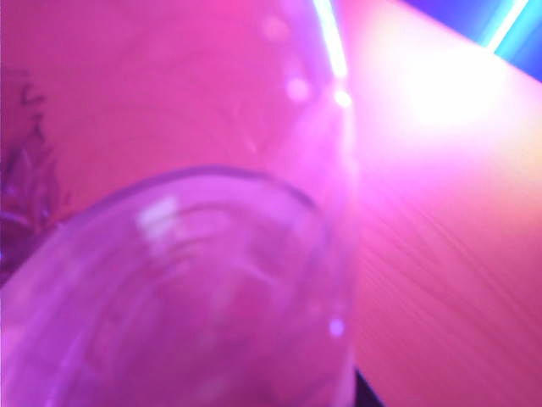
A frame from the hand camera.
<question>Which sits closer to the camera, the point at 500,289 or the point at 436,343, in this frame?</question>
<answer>Comparing the point at 500,289 and the point at 436,343, the smaller distance from the camera belongs to the point at 436,343.</answer>
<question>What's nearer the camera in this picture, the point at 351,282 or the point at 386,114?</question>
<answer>Of the two, the point at 351,282 and the point at 386,114, the one nearest the camera is the point at 351,282.</answer>
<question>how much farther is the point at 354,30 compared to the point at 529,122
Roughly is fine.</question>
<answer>The camera's distance to the point at 354,30 is greater than its distance to the point at 529,122 by 0.07 metres.</answer>
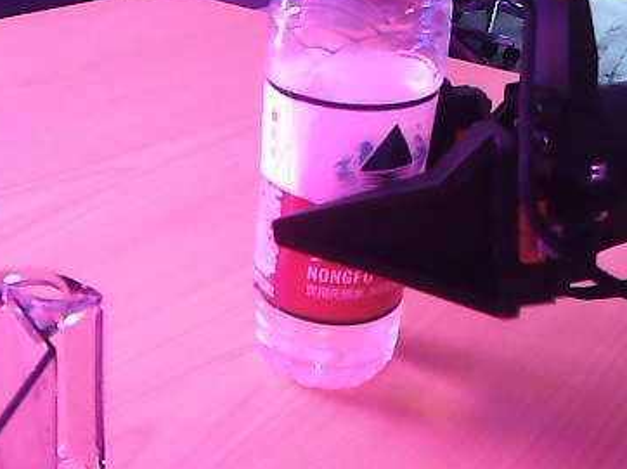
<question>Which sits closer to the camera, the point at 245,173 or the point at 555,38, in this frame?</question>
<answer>Comparing the point at 245,173 and the point at 555,38, the smaller distance from the camera belongs to the point at 555,38.</answer>
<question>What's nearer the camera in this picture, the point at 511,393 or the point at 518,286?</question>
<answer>Of the two, the point at 511,393 and the point at 518,286, the one nearest the camera is the point at 518,286.</answer>
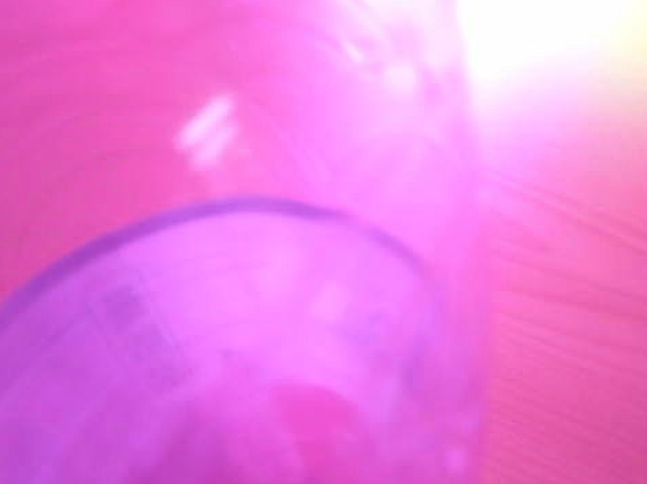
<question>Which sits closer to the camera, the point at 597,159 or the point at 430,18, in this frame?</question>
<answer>Comparing the point at 597,159 and the point at 430,18, the smaller distance from the camera belongs to the point at 597,159.</answer>
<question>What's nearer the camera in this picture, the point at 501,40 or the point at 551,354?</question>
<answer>Of the two, the point at 501,40 and the point at 551,354, the one nearest the camera is the point at 551,354.</answer>
